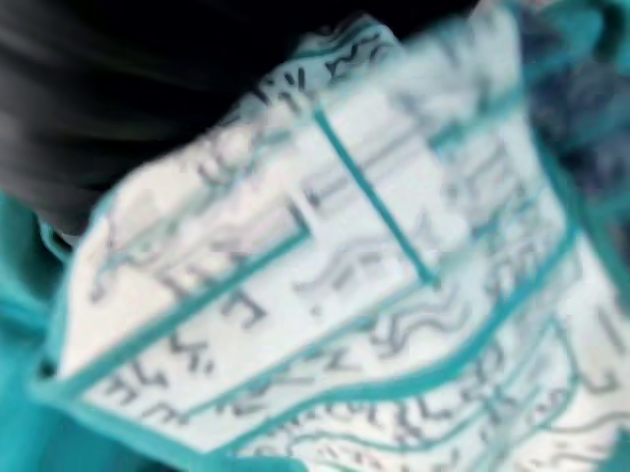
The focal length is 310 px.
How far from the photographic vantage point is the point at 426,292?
0.046 metres

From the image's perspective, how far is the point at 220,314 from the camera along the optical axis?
4.4 cm

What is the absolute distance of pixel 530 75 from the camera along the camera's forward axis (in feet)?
0.174

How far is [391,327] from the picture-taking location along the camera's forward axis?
4.6 centimetres

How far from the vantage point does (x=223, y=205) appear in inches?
1.71

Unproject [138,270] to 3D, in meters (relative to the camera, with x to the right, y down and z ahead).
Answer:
(-0.022, 0.003, 0.043)

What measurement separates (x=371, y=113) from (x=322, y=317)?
1.19 inches

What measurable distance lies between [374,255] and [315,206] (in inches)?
0.43

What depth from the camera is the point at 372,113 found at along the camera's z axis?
0.148ft

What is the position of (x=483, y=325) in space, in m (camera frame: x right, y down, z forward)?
(0.028, 0.012, 0.048)

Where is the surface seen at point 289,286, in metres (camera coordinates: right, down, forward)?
(-0.001, 0.005, 0.044)

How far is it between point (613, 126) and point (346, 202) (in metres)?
0.048

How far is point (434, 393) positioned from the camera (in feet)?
0.159

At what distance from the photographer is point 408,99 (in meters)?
0.046

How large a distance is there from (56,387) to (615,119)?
3.83 inches

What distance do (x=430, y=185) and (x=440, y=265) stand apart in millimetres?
12

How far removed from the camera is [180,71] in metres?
0.054

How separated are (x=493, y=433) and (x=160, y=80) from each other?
0.270 ft
